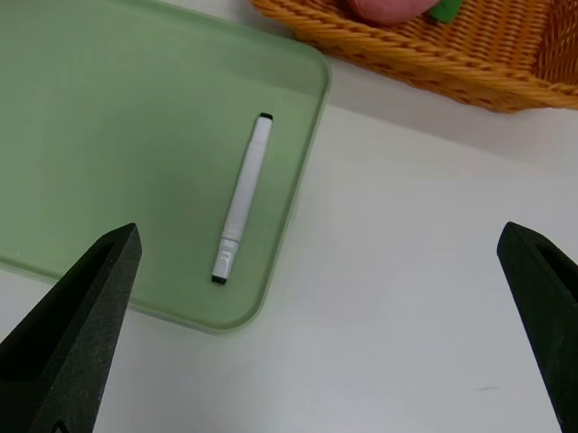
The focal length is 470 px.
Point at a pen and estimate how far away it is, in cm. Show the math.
Pixel: (242, 198)
Endpoints: (217, 282), (267, 114)
Size in the image = √((267 − 217)² + (282 − 114)²) = 175 px
Real size ≈ 15.2 cm
Depth = focal length × real size / size in the image = 470 × 15.2 / 175 = 40.8 cm
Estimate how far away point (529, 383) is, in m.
0.392
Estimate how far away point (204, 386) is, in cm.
38.2
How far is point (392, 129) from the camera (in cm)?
42.8
